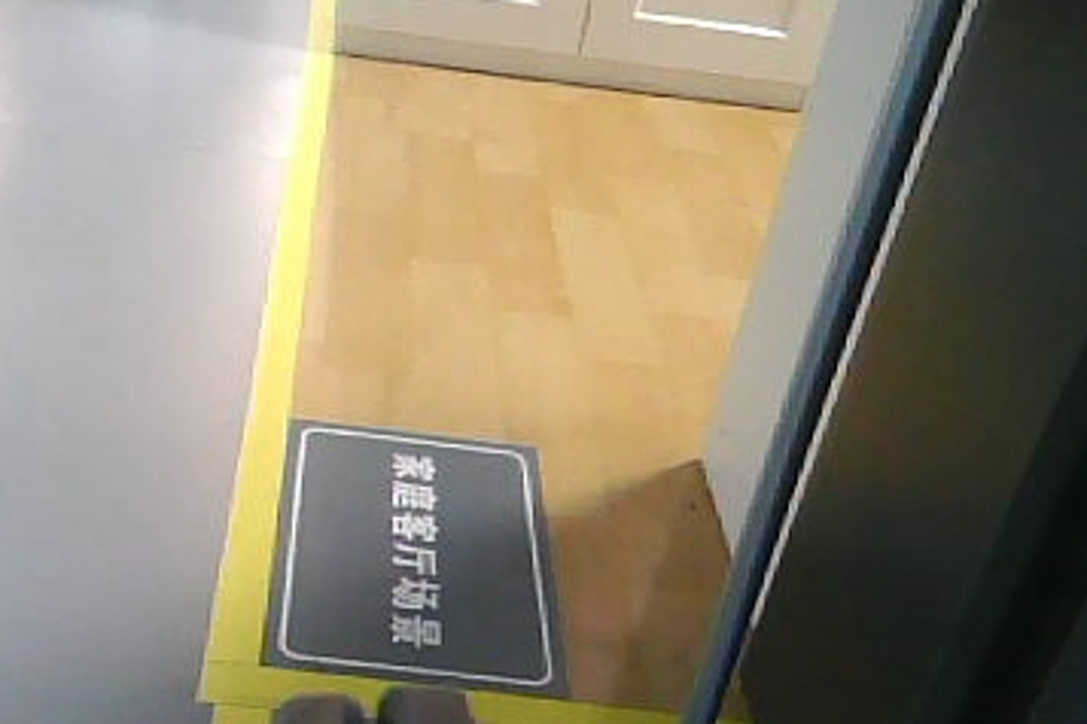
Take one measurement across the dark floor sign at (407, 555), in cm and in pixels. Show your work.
Actual size: about 29.3 cm
Edge pixels: (280, 542), (550, 571)
Size in pixels = sqrt((550 - 280)^2 + (571 - 542)^2) = 272 px
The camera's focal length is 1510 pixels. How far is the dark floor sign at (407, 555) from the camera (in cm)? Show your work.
Depth = focal length * actual size / size in pixels = 1510 * 29.3 / 272 = 162.7 cm
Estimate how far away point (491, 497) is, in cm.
173.6
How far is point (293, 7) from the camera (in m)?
3.08
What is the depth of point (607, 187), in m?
2.52
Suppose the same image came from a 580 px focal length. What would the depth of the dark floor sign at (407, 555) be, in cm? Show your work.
Depth = focal length * actual size / size in pixels = 580 * 29.3 / 272 = 62.5 cm
